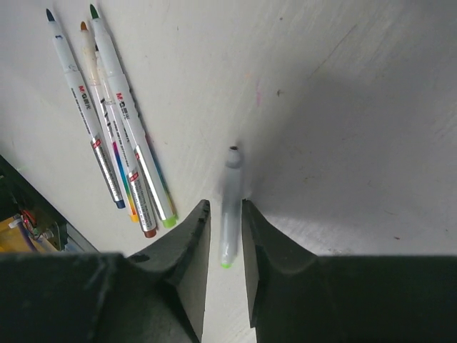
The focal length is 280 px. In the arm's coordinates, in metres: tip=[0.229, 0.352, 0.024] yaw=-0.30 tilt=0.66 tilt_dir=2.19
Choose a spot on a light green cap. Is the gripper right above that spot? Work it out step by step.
Light green cap: pixel (170, 221)
Where the gripper would land: (233, 200)
Offset right in the picture ≈ -0.045 m
Offset up in the picture ≈ -0.030 m
Picture right, in the arm's axes = (cos(yaw), sin(yaw)) = (cos(-0.30), sin(-0.30)) = (0.955, -0.296)
Picture up, in the arm's axes = (-sin(yaw), cos(yaw)) = (0.296, 0.955)
Move = offset right * picture right + offset up * picture up = -0.045 * (0.955, -0.296) + (-0.030) * (0.296, 0.955) = (-0.052, -0.015) m
Target = tip + move = (0.229, 0.352) + (-0.052, -0.015) = (0.177, 0.337) m
Distance to move = sqrt((-0.052)^2 + (-0.015)^2) = 0.054 m
Lined up (within 0.02 m)? 0.054 >= 0.02, so no
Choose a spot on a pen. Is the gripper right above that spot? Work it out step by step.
Pen: pixel (116, 78)
Where the gripper would land: (233, 200)
Offset right in the picture ≈ -0.075 m
Offset up in the picture ≈ 0.059 m
Picture right, in the arm's axes = (cos(yaw), sin(yaw)) = (cos(-0.30), sin(-0.30)) = (0.955, -0.296)
Picture up, in the arm's axes = (-sin(yaw), cos(yaw)) = (0.296, 0.955)
Move = offset right * picture right + offset up * picture up = -0.075 * (0.955, -0.296) + 0.059 * (0.296, 0.955) = (-0.054, 0.079) m
Target = tip + move = (0.229, 0.352) + (-0.054, 0.079) = (0.175, 0.431) m
Distance to move = sqrt((-0.054)^2 + 0.079^2) = 0.096 m
Lined up (within 0.02 m)? 0.096 >= 0.02, so no
